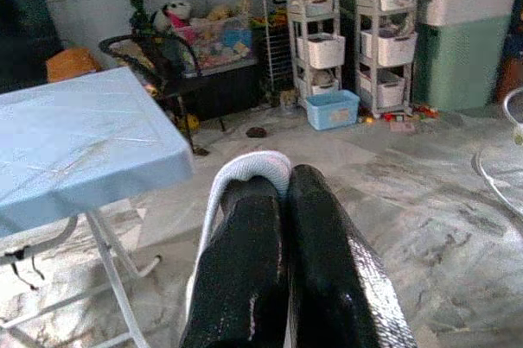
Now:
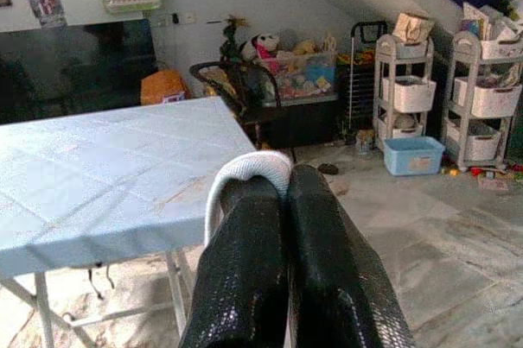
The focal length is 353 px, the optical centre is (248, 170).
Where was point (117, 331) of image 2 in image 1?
[60, 323]
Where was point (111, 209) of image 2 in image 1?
[5, 185]
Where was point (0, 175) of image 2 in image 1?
out of view
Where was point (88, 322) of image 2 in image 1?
[23, 320]
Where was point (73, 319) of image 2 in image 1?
[6, 321]
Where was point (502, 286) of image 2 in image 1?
[414, 212]
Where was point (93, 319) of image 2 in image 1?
[29, 316]
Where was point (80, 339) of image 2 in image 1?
[19, 340]
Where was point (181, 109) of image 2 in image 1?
[87, 84]
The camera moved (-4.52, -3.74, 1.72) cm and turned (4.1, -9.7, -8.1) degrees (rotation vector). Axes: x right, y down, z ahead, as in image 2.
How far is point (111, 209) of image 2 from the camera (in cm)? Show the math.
In image 1: (5, 185)
Lens distortion: small
Without the rotation = (5, 185) rotated by (-4.1, 9.7, 8.1) degrees = (83, 180)
Shift in y = 180 - 209 = -29 px
Pixels from centre = 180 - 170 = 10 px
Depth = (focal length * move down - pixels from centre * move ahead) / shift = (353 * (-3.74) - 10 * 1.72) / (-29) = (-1320.22 - 17.2) / (-29) = -1337.42 / (-29) = 46.1 cm
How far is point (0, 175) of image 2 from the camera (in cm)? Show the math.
In image 1: out of view, so can't triangulate
Depth: about 62.7 cm
